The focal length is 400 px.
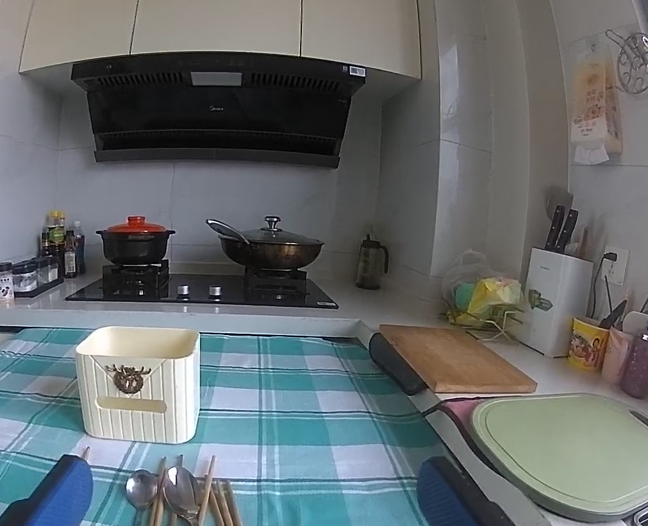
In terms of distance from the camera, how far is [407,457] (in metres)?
0.490

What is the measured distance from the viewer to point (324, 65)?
109.4cm

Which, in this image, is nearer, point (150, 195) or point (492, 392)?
point (492, 392)

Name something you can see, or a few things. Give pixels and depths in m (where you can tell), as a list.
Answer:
- wok (270, 250): 1.092 m
- green board (574, 455): 0.384 m
- wooden board (459, 368): 0.638 m
- red-lidded pot (135, 243): 1.064 m
- gas hob (202, 288)
- cream utensil holder (138, 384): 0.428 m

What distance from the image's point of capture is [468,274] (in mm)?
1025

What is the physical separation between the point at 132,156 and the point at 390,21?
99.5cm

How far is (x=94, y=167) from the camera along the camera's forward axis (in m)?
1.307

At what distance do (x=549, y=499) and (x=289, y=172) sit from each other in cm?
135.7

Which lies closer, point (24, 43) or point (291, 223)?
point (24, 43)

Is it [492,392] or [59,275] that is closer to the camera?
[492,392]

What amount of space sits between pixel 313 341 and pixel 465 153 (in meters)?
0.702

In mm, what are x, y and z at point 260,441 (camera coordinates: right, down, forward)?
(-82, 241, 491)

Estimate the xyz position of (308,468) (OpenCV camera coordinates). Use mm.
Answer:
(-13, 254, 443)

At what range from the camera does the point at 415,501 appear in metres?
0.395

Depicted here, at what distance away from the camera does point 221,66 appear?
40.74 inches

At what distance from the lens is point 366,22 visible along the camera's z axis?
42.92 inches

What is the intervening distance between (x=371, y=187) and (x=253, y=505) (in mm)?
1343

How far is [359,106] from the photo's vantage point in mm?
1504
